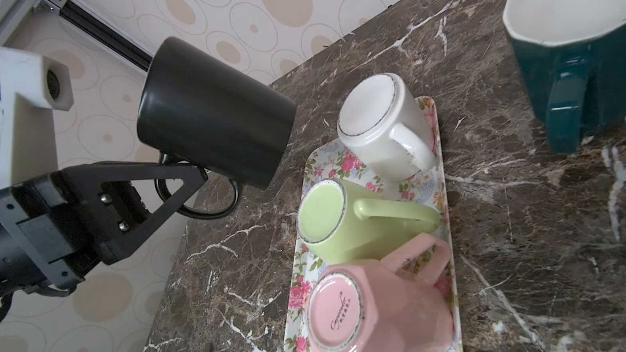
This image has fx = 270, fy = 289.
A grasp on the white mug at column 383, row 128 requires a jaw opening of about 8.1 cm.
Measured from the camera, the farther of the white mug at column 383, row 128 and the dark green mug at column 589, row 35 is the white mug.
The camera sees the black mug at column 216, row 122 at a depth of 19.1 cm.
